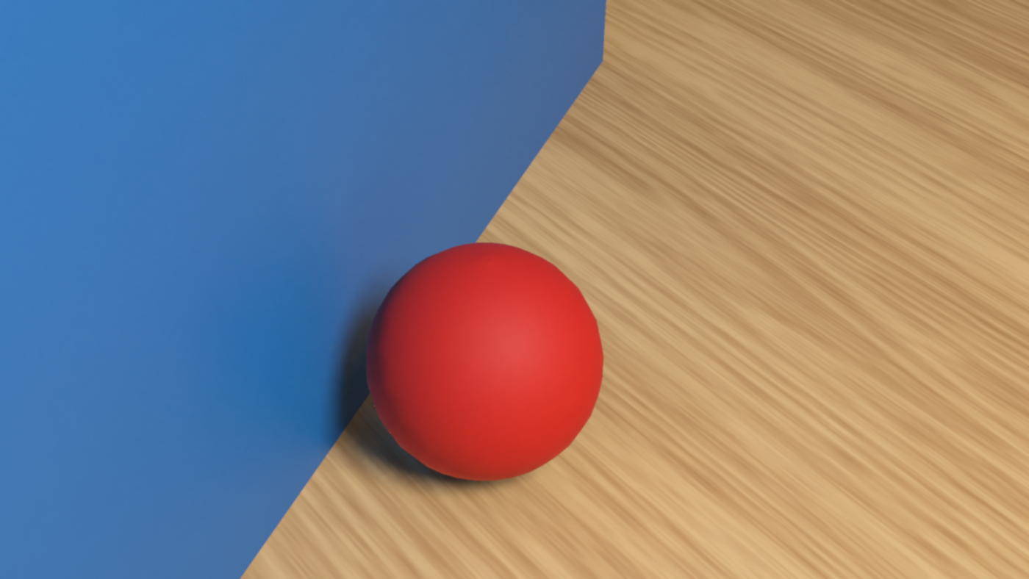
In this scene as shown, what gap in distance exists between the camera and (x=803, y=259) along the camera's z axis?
1.486 ft

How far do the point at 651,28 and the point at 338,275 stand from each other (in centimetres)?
24.6

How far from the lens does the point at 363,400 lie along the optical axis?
39.3 centimetres

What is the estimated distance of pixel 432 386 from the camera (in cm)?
34.3

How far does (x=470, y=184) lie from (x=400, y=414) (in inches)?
4.21

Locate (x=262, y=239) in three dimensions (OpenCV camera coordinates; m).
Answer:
(-0.046, -0.009, 0.322)

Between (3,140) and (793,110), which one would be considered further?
(793,110)

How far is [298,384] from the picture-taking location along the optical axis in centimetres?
35.3

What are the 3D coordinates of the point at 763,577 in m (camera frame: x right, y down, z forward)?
(0.049, 0.057, 0.346)

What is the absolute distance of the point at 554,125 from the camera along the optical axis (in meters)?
0.513

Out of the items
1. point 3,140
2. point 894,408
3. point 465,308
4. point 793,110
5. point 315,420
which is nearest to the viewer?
point 3,140

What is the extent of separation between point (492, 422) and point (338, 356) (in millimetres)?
46

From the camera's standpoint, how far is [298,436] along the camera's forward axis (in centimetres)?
35.8

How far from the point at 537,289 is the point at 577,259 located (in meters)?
0.103

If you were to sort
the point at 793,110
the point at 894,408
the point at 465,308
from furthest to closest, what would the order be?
the point at 793,110 > the point at 894,408 > the point at 465,308

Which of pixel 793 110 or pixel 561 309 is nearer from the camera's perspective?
pixel 561 309

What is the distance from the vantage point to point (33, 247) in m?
0.245

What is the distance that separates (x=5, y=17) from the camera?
0.228 metres

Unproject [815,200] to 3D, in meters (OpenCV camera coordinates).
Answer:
(0.082, -0.024, 0.481)

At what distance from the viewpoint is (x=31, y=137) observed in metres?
0.240

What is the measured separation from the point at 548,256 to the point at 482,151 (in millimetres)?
32

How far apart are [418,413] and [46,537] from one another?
97mm
